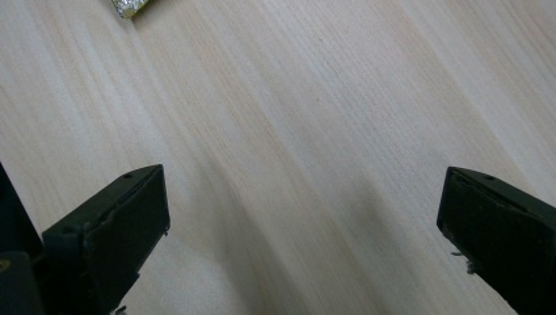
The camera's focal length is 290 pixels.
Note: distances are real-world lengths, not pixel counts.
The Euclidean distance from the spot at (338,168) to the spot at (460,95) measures 66 mm.
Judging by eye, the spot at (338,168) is 124 mm from the camera.
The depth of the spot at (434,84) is 129 mm.
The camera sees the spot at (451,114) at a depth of 128 mm.
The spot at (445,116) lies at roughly 127 mm from the camera.
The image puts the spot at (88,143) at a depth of 125 mm.
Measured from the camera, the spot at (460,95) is 129 mm away.
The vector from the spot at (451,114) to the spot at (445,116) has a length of 3 mm.
